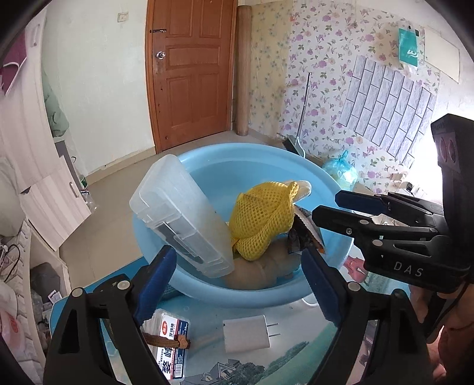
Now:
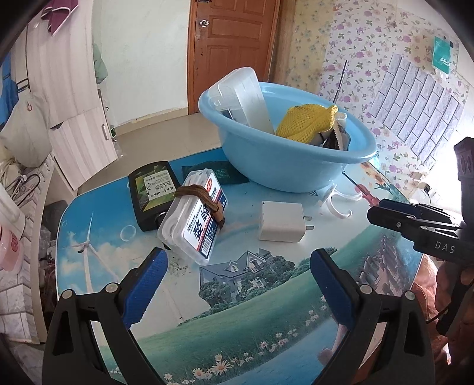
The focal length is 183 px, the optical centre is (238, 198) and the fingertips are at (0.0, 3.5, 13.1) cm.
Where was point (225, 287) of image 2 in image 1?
out of view
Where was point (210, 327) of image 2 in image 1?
out of view
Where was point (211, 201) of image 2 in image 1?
[170, 341]
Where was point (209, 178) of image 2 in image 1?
[162, 321]
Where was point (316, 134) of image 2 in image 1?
[272, 238]
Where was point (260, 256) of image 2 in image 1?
[230, 366]
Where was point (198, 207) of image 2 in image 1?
[160, 352]
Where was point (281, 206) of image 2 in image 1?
[242, 324]
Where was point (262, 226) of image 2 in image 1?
[225, 347]
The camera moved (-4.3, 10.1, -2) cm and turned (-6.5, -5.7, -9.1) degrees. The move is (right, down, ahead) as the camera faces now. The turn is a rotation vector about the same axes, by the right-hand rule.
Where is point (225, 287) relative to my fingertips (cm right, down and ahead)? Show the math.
Same point in image 1: out of view, so can't triangulate
Depth by eye ≈ 14.8 cm
Right of the camera ≈ -1.1 cm
Down from the camera ≈ 7.9 cm
Offset = (right, down, depth) − fingertips = (-1.1, 7.9, 14.8) − (0.0, 3.5, 13.1) = (-1.1, 4.4, 1.7) cm
Between the fingers? no
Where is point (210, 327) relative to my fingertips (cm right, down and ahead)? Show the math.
Same point in image 1: out of view, so can't triangulate
Depth by eye ≈ 12.2 cm
Right of the camera ≈ -2.3 cm
Down from the camera ≈ 10.6 cm
Offset = (right, down, depth) − fingertips = (-2.3, 10.6, 12.2) − (0.0, 3.5, 13.1) = (-2.3, 7.1, -0.9) cm
Between the fingers? no
